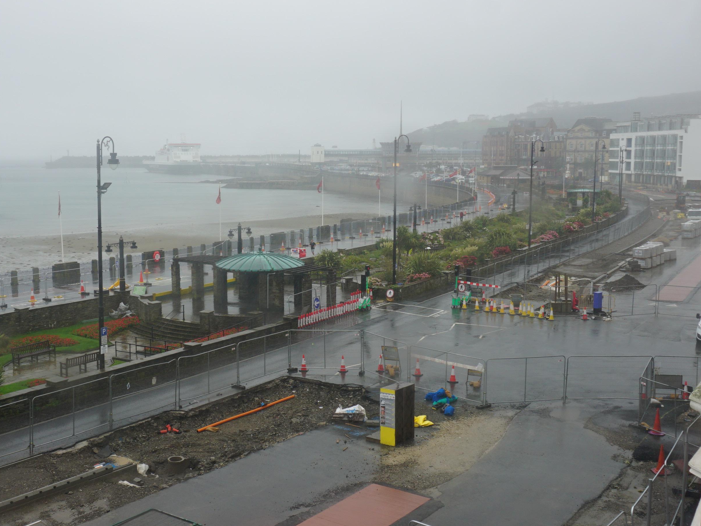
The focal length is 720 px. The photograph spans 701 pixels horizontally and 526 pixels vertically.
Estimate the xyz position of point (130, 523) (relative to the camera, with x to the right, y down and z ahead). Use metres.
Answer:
(-3.38, 4.01, 10.80)

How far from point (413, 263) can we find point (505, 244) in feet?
38.0

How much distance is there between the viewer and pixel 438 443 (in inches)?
565

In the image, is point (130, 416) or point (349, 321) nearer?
point (130, 416)

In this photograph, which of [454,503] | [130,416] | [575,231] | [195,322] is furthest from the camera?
[575,231]

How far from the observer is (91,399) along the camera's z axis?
16187 mm

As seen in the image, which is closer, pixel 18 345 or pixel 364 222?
pixel 18 345

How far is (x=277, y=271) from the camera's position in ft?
79.7

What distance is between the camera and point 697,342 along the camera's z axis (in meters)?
21.5

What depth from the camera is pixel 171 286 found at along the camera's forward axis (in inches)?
1288

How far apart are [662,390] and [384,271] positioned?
18130 millimetres

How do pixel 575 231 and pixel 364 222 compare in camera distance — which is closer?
pixel 575 231

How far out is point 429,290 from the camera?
31115 mm

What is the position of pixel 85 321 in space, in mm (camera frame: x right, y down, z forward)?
(-9664, 2135, 25450)

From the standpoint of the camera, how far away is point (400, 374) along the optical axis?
59.3 feet

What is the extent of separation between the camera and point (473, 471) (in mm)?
12960

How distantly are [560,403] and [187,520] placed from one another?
935cm

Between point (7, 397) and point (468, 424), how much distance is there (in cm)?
988

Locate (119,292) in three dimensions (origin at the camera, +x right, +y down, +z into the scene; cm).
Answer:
(-892, 114, 2701)

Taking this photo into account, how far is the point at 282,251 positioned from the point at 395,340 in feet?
94.2

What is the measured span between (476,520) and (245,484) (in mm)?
3915

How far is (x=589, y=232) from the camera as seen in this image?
175ft

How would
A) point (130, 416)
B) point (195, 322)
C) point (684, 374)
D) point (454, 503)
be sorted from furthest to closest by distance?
point (195, 322), point (684, 374), point (130, 416), point (454, 503)
